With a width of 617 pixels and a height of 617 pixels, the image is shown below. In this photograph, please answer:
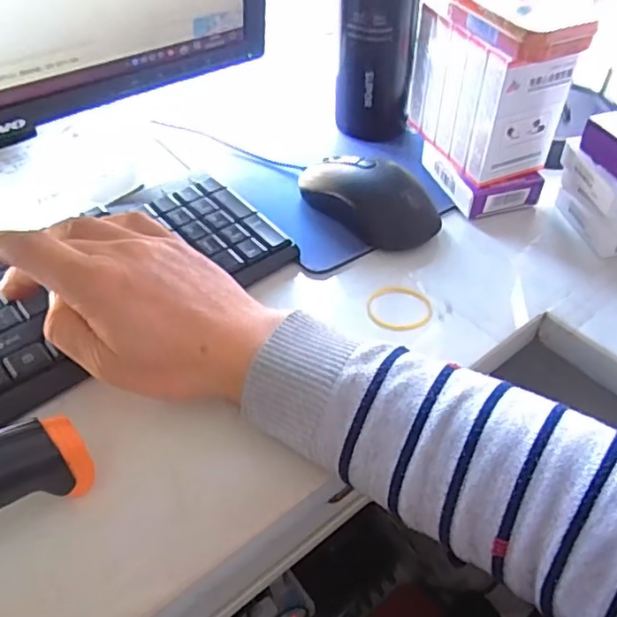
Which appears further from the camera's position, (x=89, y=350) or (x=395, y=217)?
(x=395, y=217)

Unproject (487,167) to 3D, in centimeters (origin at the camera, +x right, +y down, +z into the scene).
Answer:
(12.7, -9.8, 41.4)

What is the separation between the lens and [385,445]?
0.254 metres

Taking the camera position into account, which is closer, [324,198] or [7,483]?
[7,483]

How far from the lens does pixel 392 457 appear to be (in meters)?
0.251

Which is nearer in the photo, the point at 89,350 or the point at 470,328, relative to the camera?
the point at 89,350

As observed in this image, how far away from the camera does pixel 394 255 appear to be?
0.411 meters

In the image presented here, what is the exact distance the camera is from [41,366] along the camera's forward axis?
0.329 meters

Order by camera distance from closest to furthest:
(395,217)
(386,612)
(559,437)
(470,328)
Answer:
(559,437) < (470,328) < (395,217) < (386,612)

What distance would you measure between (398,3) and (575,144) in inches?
6.64

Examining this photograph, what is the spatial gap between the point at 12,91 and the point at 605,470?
0.429 meters

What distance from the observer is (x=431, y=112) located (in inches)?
20.88

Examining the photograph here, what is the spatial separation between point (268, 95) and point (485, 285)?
345 millimetres

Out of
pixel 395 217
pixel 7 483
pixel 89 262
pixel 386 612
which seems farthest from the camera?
pixel 386 612

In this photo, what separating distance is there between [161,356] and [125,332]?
20 millimetres

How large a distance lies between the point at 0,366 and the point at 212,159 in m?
0.246

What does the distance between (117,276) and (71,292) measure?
0.023 metres

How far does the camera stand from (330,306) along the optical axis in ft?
1.240

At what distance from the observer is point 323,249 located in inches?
16.37

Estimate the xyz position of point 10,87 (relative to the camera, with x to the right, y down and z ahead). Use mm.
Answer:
(-197, -144, 417)

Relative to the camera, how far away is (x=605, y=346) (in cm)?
34.5

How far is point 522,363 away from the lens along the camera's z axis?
454 millimetres

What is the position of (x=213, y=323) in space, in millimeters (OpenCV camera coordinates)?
(-46, 8, 289)
